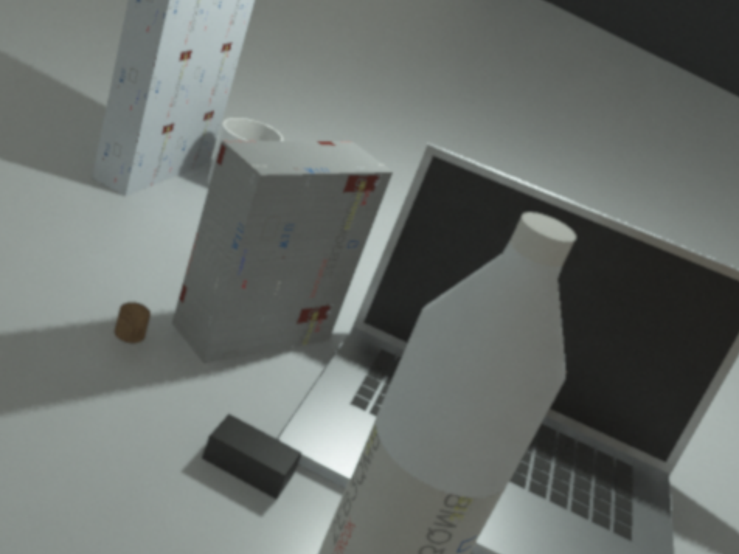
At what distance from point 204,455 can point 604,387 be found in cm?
40.7

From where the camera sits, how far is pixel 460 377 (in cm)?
47.2

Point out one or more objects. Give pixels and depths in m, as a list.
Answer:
- box (171, 75): 0.976 m
- laptop (610, 402): 0.869 m
- block (252, 455): 0.665 m

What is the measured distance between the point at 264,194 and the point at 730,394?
2.227ft

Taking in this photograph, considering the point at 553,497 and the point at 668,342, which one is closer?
the point at 553,497

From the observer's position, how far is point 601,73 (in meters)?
2.731

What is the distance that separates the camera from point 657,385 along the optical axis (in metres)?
0.855

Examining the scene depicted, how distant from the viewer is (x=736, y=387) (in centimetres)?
111.7

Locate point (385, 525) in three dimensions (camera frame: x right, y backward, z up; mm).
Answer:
(9, -524, -149)

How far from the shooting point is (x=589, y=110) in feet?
7.270

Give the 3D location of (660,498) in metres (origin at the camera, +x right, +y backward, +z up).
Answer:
(0.266, -0.831, -0.204)

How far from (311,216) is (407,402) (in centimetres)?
30.2

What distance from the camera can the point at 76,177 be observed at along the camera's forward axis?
3.315ft

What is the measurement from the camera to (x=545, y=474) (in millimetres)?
800

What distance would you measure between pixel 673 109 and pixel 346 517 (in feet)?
7.563

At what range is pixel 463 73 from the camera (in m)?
2.143
